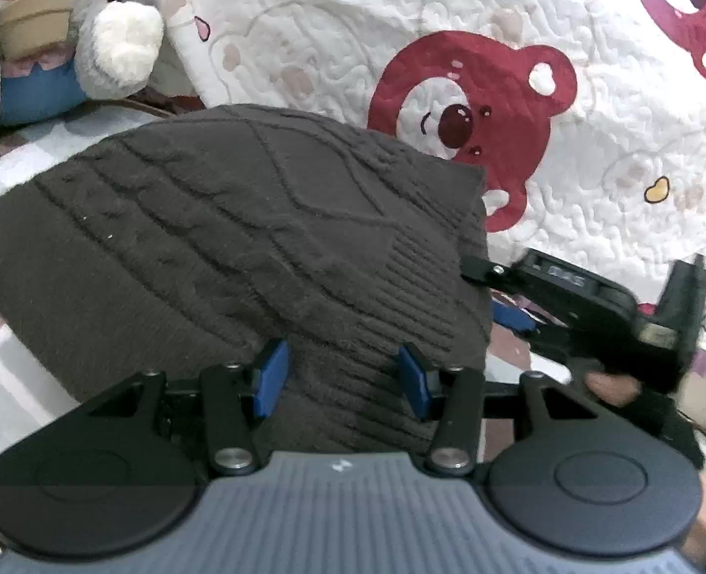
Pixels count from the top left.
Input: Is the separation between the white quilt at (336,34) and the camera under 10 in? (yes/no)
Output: No.
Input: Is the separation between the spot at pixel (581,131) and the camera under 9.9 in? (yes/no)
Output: No.
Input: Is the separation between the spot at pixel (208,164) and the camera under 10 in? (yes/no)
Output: Yes.
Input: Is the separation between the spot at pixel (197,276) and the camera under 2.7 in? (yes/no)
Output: No.
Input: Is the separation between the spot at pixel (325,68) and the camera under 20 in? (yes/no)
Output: Yes.
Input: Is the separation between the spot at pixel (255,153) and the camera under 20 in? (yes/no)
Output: Yes.
